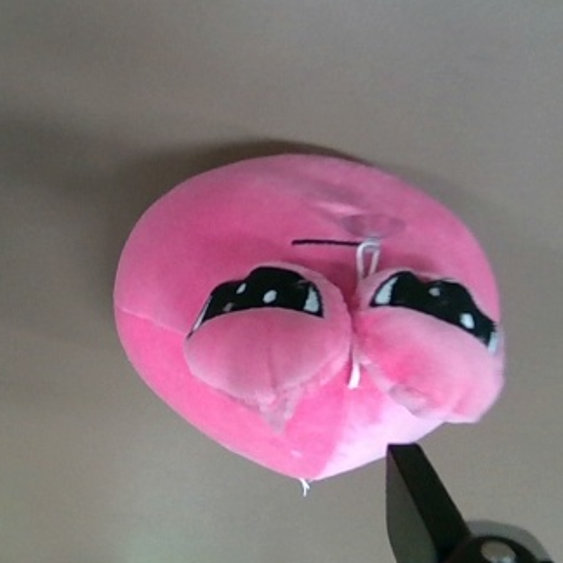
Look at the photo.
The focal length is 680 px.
| the round bright pink plush toy seen at 308,306 width estimate | 6.8 inches |
| the round bright pink plush toy seen at 308,306 depth estimate | 8.8 inches |
